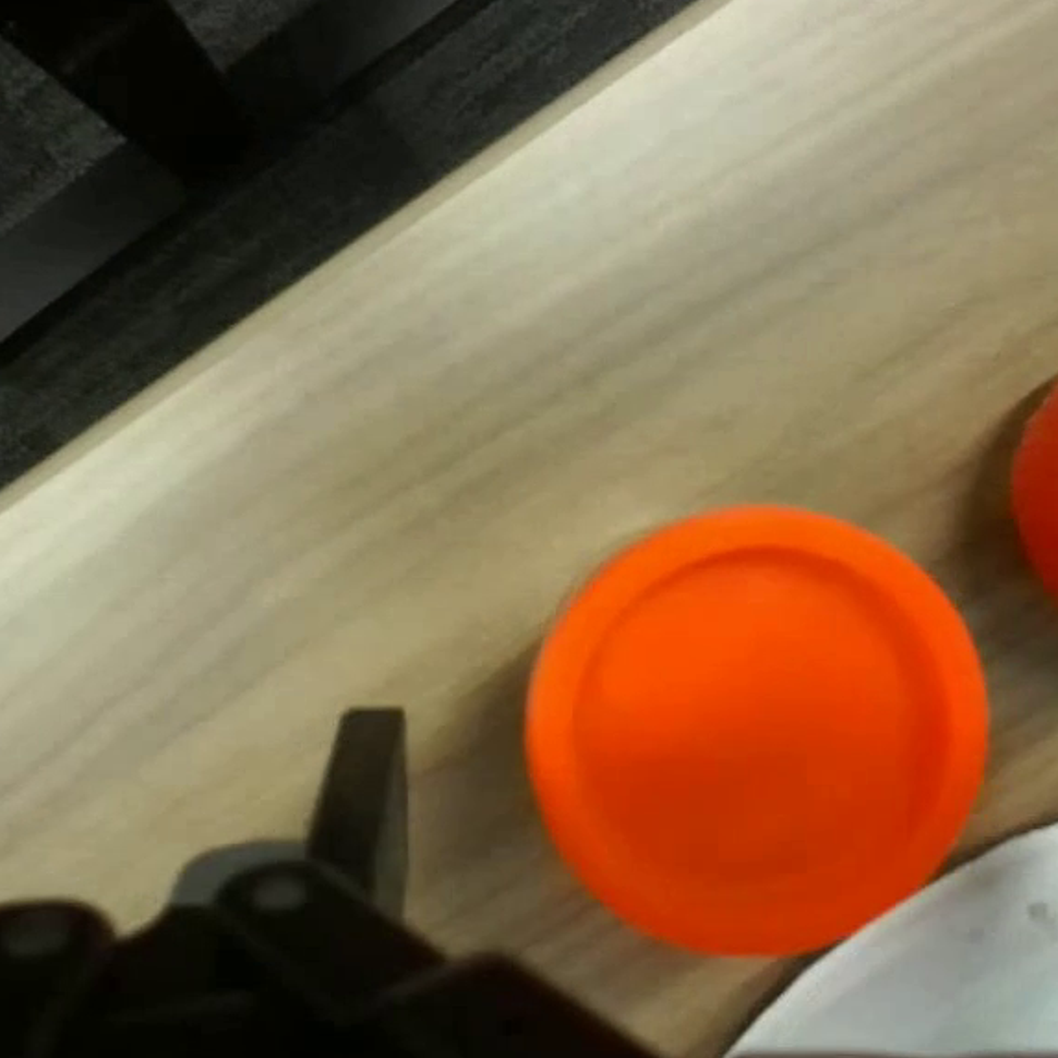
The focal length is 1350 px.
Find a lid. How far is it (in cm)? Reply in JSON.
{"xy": [754, 685], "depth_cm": 15.2}
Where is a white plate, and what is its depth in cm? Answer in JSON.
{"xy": [1023, 962], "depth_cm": 19.3}
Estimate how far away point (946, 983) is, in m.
0.192
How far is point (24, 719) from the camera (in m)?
0.200
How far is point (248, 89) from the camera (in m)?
1.175
